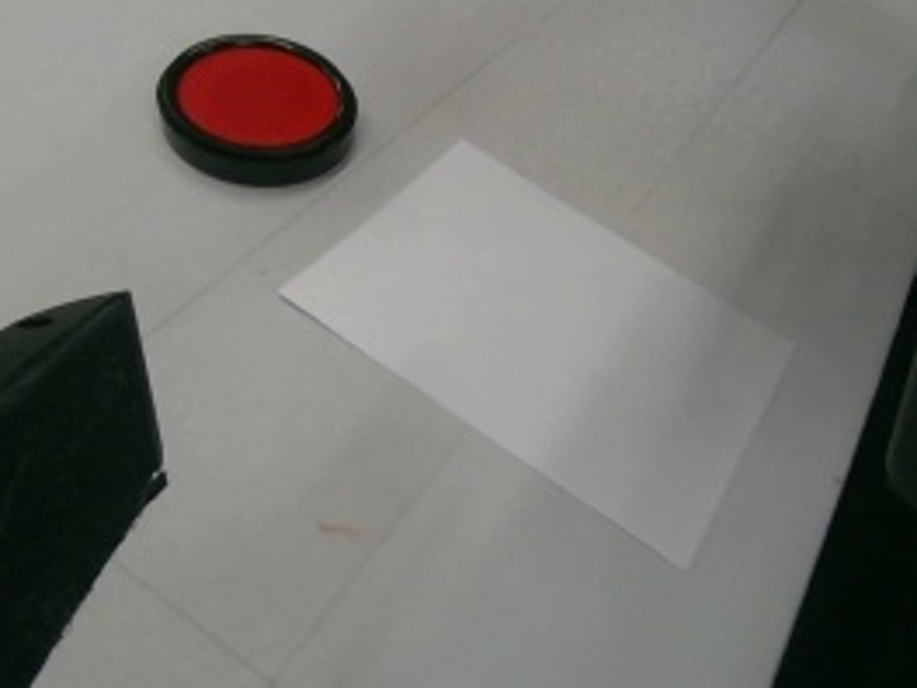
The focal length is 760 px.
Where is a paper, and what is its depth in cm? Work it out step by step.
Location: (554, 342)
Edges: (377, 213), (737, 457)
Apparent size = √((737 - 377)² + (457 - 213)²) = 435 px
Physical size ≈ 14.7 cm
Distance from the camera = focal length · physical size / apparent size = 760 · 14.7 / 435 = 25.7 cm
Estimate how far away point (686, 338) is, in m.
0.27
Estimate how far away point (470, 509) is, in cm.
21.3
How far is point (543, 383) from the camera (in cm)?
24.2
